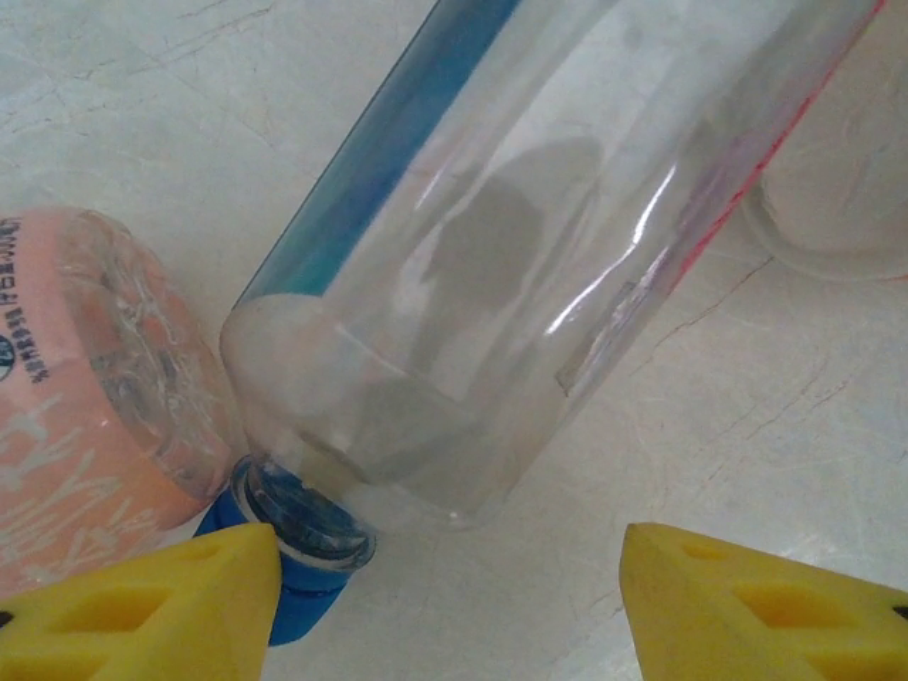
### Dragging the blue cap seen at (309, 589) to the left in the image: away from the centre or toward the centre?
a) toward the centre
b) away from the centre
b)

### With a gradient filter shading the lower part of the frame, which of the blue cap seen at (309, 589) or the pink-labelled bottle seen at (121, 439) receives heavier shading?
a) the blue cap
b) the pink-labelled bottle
a)

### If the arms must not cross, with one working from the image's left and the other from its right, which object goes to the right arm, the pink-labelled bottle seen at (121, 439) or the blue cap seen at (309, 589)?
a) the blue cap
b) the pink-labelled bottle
a)

